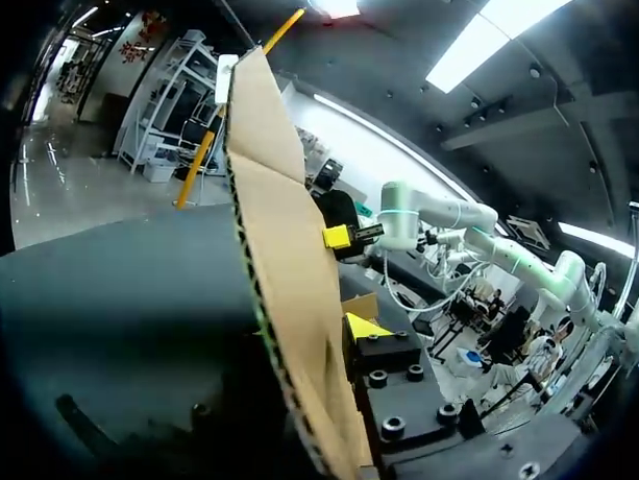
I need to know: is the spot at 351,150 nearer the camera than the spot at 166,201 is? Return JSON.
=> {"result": false}
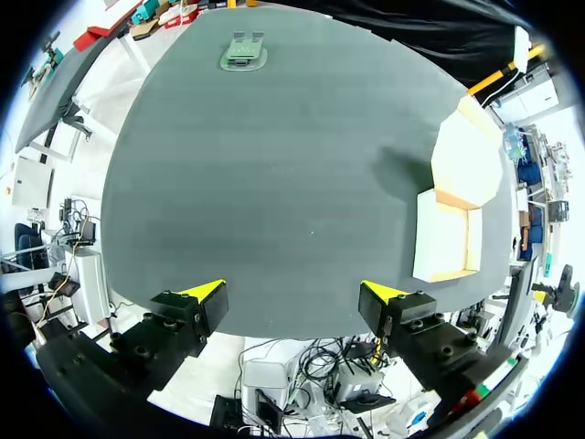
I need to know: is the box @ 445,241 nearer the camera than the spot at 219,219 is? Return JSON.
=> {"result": false}
